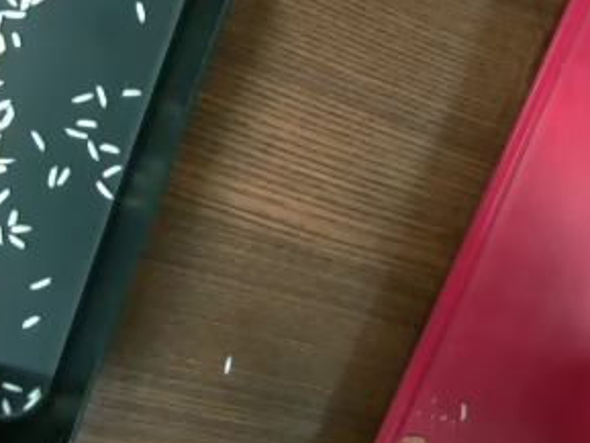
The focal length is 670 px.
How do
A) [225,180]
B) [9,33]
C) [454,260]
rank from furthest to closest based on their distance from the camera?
[454,260] → [225,180] → [9,33]

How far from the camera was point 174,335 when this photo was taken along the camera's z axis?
22.7 centimetres

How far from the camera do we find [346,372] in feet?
0.796

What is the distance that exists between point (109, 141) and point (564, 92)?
0.509ft

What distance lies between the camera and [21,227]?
0.205m

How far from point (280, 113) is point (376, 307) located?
0.077 meters

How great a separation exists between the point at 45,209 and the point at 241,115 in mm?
67

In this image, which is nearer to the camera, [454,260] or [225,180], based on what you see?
[225,180]

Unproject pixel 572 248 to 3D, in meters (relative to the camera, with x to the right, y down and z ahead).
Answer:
(0.103, 0.010, 0.245)

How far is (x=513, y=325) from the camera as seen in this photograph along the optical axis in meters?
0.249

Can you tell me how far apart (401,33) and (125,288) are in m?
0.121

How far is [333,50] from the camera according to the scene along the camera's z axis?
0.212m

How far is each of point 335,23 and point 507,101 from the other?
0.219 ft

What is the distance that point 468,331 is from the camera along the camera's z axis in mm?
246

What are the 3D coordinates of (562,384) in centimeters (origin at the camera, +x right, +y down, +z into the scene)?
(10.3, 6.3, 25.9)

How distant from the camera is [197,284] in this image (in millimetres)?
224

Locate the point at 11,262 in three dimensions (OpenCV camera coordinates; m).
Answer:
(-0.088, 0.012, 0.207)

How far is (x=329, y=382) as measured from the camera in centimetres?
24.2

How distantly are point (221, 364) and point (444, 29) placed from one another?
0.448 ft

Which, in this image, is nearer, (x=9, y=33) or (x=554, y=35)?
(x=9, y=33)

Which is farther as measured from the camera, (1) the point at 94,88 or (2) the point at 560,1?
(2) the point at 560,1

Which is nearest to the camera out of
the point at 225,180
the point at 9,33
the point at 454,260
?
the point at 9,33

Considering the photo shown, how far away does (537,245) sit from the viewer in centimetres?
24.2
